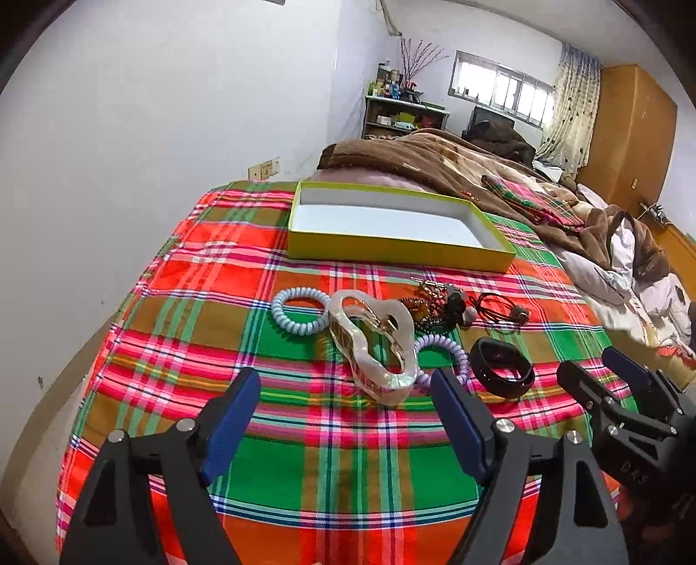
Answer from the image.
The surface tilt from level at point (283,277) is 0 degrees.
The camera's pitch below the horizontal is 40 degrees.
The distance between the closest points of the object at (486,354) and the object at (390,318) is 0.051 meters.
